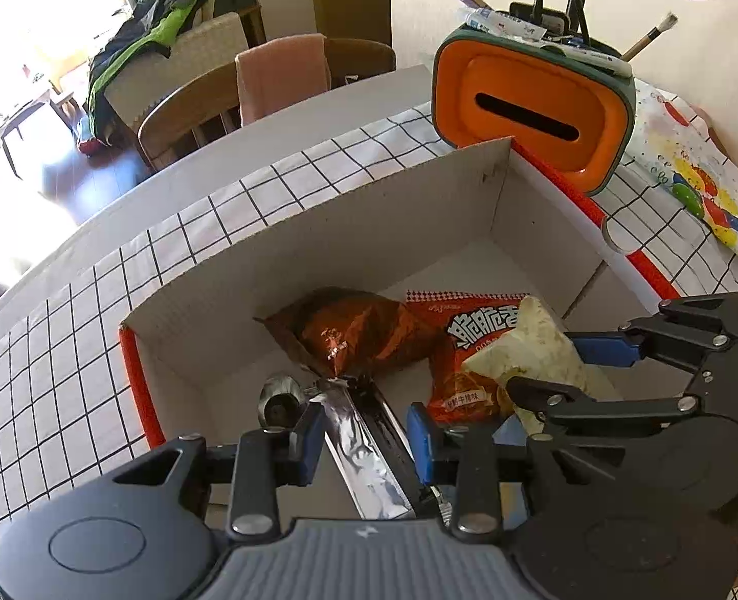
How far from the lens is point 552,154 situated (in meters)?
0.310

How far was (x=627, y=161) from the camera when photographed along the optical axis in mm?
388

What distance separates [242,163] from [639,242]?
0.441 meters

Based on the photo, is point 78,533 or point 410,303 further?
point 410,303

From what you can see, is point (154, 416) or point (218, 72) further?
point (218, 72)

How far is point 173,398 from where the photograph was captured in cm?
19.4

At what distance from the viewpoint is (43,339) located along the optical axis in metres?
0.299

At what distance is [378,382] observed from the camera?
0.838 feet

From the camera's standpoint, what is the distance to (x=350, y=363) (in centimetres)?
19.7

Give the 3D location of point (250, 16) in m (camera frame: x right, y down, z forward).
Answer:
(-0.553, -1.361, 1.392)

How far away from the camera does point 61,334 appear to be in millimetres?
301

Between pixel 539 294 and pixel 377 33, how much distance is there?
237.0 cm

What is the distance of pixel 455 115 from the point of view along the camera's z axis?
340 mm

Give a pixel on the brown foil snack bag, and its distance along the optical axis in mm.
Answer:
[364,332], 206 mm

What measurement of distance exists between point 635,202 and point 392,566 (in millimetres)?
455

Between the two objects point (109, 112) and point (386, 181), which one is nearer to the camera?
point (386, 181)

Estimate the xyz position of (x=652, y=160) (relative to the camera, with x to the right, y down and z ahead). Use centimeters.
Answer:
(35.8, -18.2, 36.3)

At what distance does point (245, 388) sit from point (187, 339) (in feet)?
0.212
